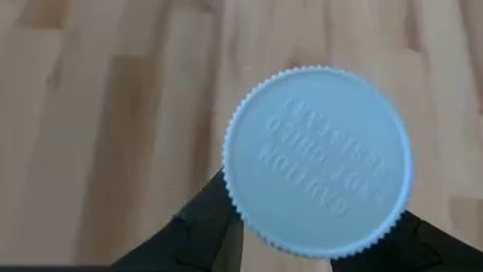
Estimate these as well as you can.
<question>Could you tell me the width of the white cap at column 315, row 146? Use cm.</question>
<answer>I'd say 2.9 centimetres.</answer>
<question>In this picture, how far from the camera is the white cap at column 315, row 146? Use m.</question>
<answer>That's 0.062 metres.</answer>
